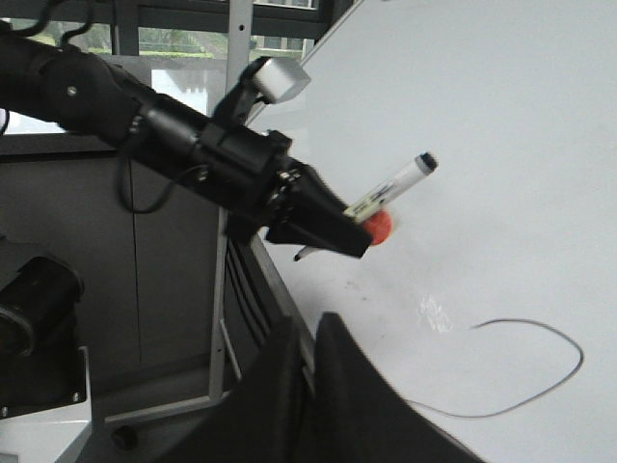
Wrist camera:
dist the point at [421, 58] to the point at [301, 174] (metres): 0.37
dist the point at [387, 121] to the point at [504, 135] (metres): 0.17
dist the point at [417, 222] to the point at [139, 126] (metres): 0.30
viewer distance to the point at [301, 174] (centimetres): 33
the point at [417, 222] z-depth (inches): 20
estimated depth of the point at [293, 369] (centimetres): 9
